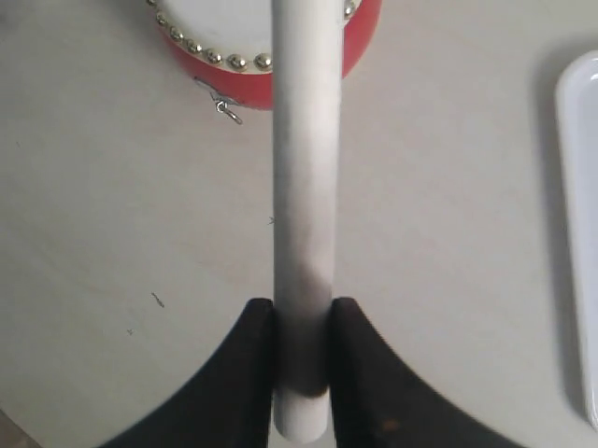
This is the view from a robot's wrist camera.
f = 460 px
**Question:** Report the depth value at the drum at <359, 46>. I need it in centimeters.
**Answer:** 27.7 centimeters

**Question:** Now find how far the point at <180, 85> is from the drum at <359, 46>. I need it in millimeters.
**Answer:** 144 millimeters

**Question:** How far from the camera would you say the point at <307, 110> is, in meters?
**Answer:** 0.094 meters

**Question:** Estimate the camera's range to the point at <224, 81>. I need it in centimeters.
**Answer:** 25.9 centimeters

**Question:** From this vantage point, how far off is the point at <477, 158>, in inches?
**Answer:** 12.7 inches

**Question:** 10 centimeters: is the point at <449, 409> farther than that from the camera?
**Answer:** no

